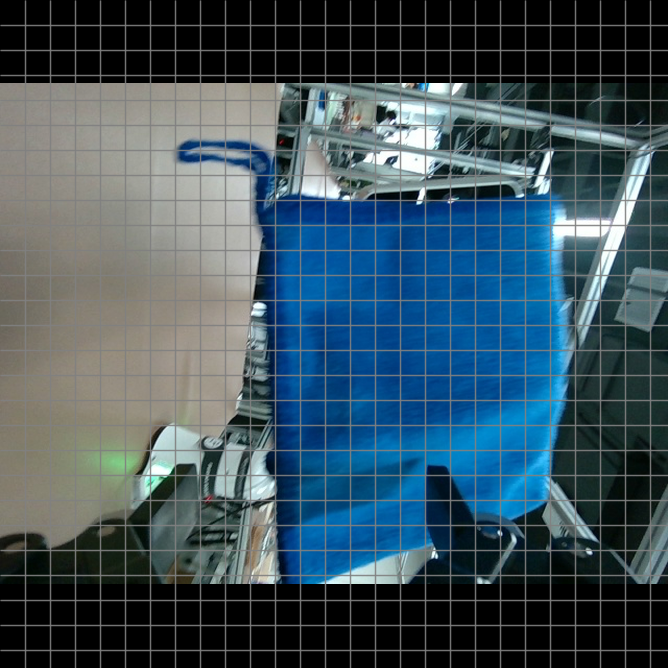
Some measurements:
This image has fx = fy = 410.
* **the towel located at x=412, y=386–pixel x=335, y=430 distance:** 32 mm.
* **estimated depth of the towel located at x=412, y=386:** 146 mm.
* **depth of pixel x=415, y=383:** 146 mm.
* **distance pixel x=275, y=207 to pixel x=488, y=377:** 101 mm.
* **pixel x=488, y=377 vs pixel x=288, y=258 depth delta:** 32 mm.
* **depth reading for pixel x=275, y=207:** 123 mm.
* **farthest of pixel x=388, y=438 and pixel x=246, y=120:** Pixel x=246, y=120.
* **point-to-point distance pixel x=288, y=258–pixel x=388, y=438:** 71 mm.
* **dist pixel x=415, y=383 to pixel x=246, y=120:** 1088 mm.
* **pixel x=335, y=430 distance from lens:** 137 mm.
